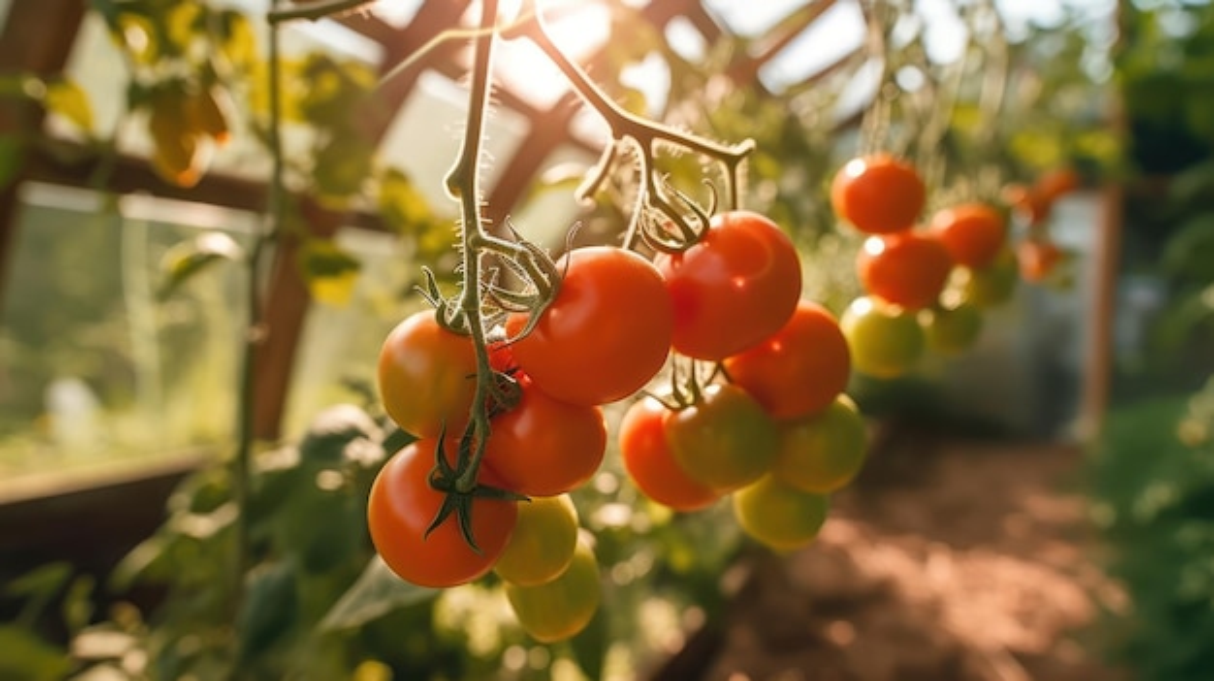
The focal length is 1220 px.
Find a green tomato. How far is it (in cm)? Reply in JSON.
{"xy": [559, 598], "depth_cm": 48.4}
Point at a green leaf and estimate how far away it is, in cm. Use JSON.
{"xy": [373, 598], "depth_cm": 55.7}
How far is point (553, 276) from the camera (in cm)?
38.6
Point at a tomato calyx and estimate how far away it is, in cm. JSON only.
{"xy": [462, 489], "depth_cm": 38.1}
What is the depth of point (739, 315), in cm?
43.6
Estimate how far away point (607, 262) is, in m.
0.39
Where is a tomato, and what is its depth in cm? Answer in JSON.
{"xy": [598, 328], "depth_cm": 38.2}
